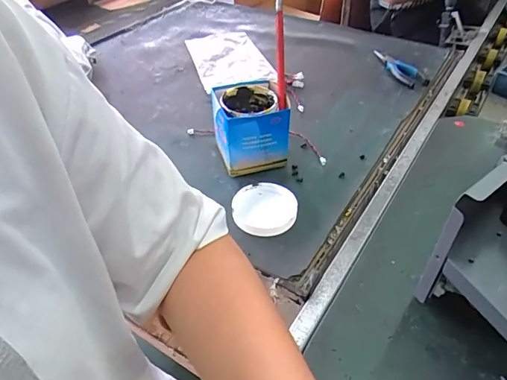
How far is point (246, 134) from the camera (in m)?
0.58
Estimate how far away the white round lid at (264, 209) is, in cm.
56.9
